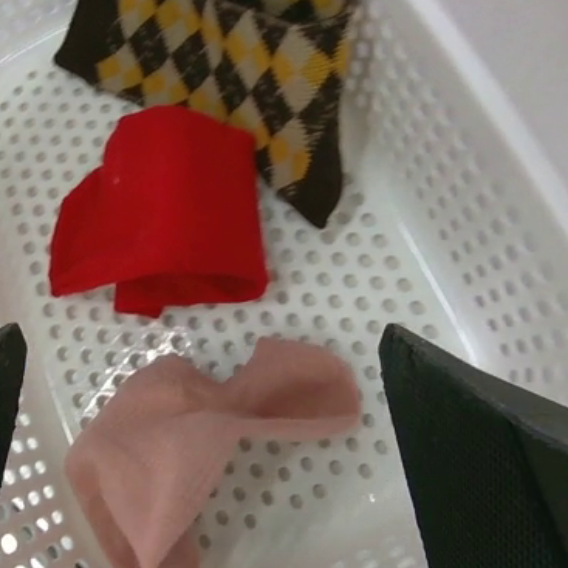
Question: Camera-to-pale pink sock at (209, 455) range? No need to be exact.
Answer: about 0.23 m

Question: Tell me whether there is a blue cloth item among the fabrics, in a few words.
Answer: No, none is blue.

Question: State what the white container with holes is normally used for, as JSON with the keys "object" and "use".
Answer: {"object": "white perforated basket", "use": "holding or carrying items such as laundry"}

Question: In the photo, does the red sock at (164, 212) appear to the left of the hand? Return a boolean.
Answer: true

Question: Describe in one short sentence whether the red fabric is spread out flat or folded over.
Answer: The red fabric is folded over.

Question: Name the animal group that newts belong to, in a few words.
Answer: Amphibians

